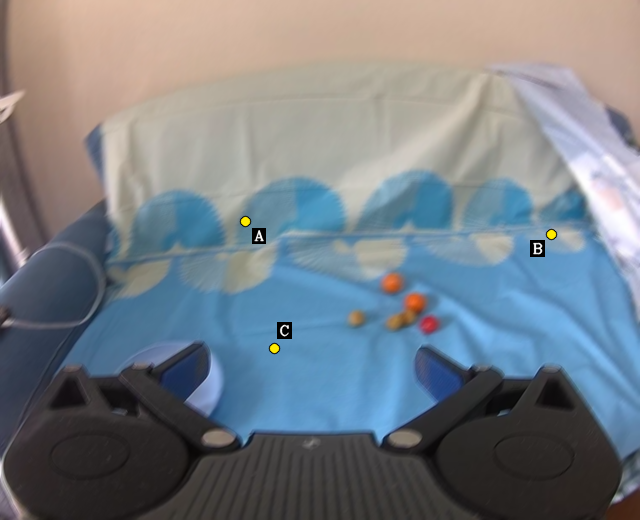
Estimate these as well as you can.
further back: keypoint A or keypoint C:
keypoint A
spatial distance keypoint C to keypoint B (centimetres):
77.3
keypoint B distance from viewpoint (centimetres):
69.8
